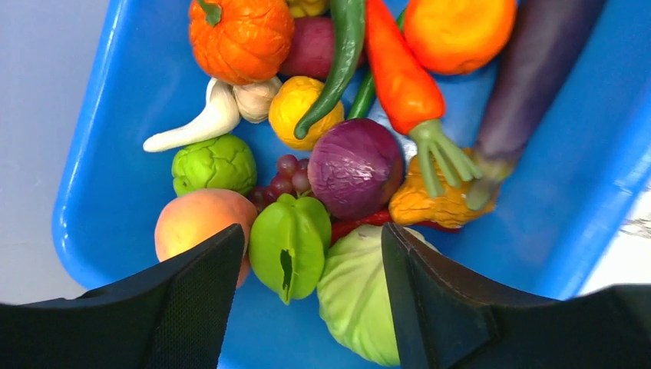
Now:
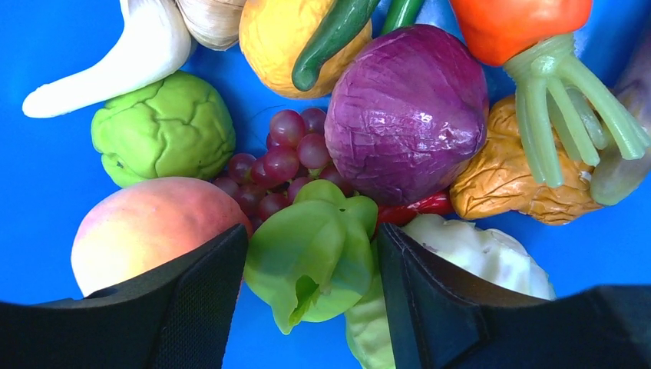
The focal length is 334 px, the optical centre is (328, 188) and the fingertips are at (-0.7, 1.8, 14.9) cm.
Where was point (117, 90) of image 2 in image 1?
[193, 139]
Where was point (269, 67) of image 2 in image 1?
[283, 129]
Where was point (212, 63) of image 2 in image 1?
[248, 131]
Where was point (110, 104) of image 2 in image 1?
[187, 147]
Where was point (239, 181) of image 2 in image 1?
[257, 201]
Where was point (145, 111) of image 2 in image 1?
[207, 152]
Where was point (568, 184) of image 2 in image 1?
[455, 202]
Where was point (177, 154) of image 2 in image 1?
[221, 178]
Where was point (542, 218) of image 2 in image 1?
[443, 223]
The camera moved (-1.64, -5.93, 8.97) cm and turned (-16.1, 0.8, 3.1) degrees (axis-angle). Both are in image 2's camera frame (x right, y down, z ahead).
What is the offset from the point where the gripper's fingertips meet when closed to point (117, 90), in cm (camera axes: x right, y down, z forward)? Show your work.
In image 1: (193, 139)
Lens distortion: small
With the camera's turn undone = (193, 139) rotated by (16.1, -0.8, -3.1) degrees = (171, 44)
Shift in x = 171 - 117 = 54 px
Pixels from centre = 171 - 328 = -157 px
Depth = (focal length * move right - pixels from centre * move ahead) / shift = (334 * (-1.64) - (-157) * 8.97) / 54 = (-547.76 - (-1408.29)) / 54 = 860.53 / 54 = 15.9 cm
Right of the camera: about -10.2 cm
Down from the camera: about -4.8 cm
From the fingertips = (right, down, depth) - fingertips = (-10.2, -4.8, 15.9) - (-0.7, 1.8, 14.9) = (-9.5, -6.6, 1.0) cm
Between the fingers? no
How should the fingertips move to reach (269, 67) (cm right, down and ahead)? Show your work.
In image 1: (283, 129)
Lens distortion: small
With the camera's turn undone = (283, 129) rotated by (16.1, -0.8, -3.1) degrees = (268, 27)
Shift in y = 27 - 67 = -40 px
Pixels from centre = 27 - 188 = -161 px
Depth = (focal length * move down - pixels from centre * move ahead) / shift = (334 * (-5.93) - (-161) * 8.97) / (-40) = (-1980.62 - (-1444.17)) / (-40) = -536.45 / (-40) = 13.4 cm
Right of the camera = (x - centre x) * depth / focal length = (269 - 328) * 13.4 / 334 = -2.4 cm
Down from the camera = (y - centre y) * depth / focal length = (67 - 188) * 13.4 / 334 = -4.9 cm
From the fingertips = (right, down, depth) - fingertips = (-2.4, -4.9, 13.4) - (-0.7, 1.8, 14.9) = (-1.7, -6.7, -1.5) cm
Between the fingers? no
